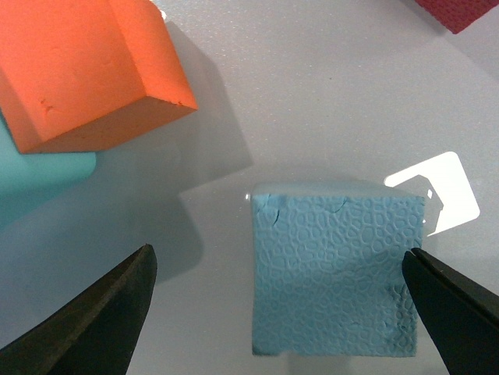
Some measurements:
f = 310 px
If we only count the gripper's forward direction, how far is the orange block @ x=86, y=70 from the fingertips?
4.2cm

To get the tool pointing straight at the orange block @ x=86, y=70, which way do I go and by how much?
Left: 6.8cm; up: 5.1cm

